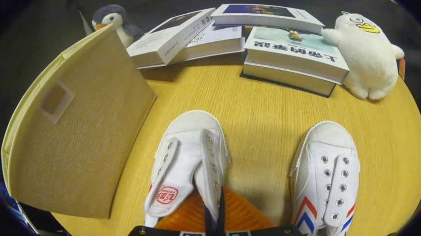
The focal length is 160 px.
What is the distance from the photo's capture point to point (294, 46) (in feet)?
0.690

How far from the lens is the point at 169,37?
26.0 cm

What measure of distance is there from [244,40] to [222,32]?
0.059 meters

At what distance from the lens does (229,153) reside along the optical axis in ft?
0.680

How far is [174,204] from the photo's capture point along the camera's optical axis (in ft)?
0.324

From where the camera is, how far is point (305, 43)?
215mm

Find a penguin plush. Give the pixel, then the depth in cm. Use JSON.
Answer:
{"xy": [116, 21], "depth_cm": 28.6}

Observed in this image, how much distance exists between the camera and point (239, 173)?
0.189 metres

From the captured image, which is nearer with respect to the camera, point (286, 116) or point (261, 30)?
point (286, 116)

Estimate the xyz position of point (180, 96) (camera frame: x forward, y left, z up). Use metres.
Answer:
(0.294, 0.056, 0.046)

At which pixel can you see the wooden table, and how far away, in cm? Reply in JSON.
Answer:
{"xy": [259, 104], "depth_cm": 24.5}

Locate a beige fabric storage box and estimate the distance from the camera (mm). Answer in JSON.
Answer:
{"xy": [77, 129], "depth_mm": 134}

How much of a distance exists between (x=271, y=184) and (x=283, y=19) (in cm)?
33.4

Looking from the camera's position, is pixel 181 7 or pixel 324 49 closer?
pixel 324 49

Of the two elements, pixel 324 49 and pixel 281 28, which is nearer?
pixel 324 49

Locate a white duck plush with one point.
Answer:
[365,60]

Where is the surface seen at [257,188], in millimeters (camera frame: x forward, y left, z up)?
(172, -56, -98)

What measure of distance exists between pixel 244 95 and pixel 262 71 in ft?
0.185

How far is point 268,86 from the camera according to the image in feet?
0.868

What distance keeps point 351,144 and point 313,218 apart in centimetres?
10.5

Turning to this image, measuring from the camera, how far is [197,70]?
33.1 centimetres
